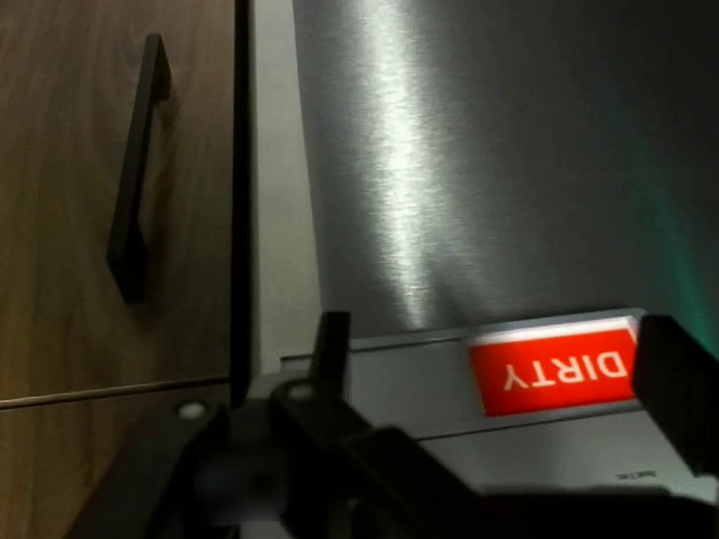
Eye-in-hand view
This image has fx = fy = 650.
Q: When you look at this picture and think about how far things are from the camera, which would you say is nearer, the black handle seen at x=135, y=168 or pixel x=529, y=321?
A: The closer one is pixel x=529, y=321.
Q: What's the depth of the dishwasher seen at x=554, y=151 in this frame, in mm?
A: It's 388 millimeters away.
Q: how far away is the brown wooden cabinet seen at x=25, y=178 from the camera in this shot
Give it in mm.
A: 407 millimeters from the camera.
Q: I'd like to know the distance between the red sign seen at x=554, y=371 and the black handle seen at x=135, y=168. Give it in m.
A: It comes to 0.245 meters.
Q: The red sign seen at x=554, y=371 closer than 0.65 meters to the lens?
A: Yep.
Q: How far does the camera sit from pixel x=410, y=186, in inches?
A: Roughly 14.4 inches from the viewpoint.
